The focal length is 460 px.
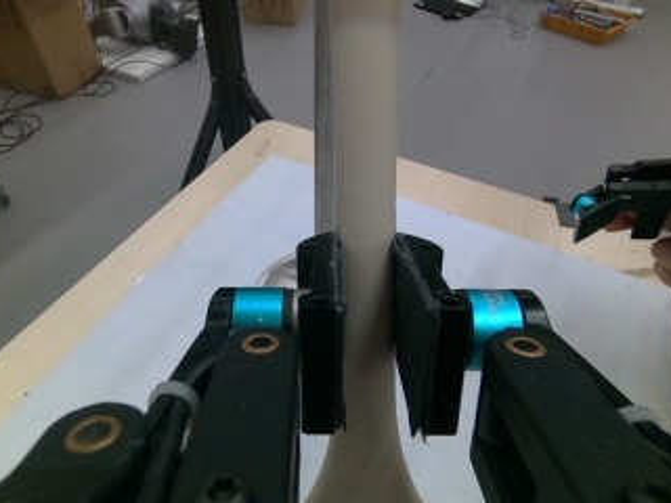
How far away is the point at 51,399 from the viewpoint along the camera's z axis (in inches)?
14.66

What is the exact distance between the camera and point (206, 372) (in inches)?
2.85

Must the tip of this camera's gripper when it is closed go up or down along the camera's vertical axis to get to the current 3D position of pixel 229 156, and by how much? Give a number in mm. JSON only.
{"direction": "up", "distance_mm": 143}

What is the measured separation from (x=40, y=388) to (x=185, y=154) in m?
1.409

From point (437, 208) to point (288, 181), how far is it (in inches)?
7.48

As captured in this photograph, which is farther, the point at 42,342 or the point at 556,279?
the point at 556,279

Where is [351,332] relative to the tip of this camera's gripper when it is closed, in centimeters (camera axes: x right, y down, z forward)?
(-0.3, 1.1, -1.3)

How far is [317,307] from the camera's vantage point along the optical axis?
77 mm

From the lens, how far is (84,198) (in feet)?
4.860

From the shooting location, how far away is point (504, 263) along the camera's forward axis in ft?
1.654

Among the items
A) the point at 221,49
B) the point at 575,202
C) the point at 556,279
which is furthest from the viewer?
the point at 221,49

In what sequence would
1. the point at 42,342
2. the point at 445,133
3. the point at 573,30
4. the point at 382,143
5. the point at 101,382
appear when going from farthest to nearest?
1. the point at 573,30
2. the point at 445,133
3. the point at 42,342
4. the point at 101,382
5. the point at 382,143

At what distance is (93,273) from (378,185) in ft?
1.570

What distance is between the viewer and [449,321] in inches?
3.02

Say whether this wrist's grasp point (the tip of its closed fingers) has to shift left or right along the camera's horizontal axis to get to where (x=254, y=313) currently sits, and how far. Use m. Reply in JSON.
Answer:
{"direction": "left", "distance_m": 0.021}

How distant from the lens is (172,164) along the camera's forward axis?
162.5 centimetres

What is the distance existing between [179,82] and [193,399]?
2.225 metres

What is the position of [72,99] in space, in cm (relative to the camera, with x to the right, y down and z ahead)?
(-113.4, -65.6, 189.9)

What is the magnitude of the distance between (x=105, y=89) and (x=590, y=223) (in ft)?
7.099

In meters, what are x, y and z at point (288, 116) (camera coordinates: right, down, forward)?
(-0.193, -0.549, 1.832)

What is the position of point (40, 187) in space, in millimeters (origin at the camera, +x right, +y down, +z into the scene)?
(-1011, -220, 1510)

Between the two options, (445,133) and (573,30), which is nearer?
(445,133)

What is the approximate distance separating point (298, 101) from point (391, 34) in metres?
1.928

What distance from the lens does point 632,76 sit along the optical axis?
7.295 feet

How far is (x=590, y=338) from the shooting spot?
1.452ft

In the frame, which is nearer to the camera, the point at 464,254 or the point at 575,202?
the point at 575,202

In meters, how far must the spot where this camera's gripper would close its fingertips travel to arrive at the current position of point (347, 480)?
0.052
